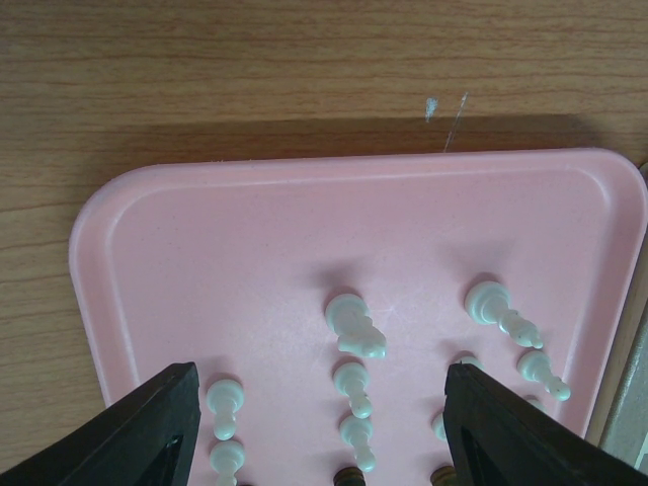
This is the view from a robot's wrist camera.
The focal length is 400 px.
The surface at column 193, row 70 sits 5.0 in from the camera.
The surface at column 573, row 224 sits 6.7 in from the camera.
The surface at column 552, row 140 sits 6.2 in from the camera.
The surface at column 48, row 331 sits 5.9 in from the camera.
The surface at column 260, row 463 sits 7.4 in from the camera.
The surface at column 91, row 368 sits 6.2 in from the camera.
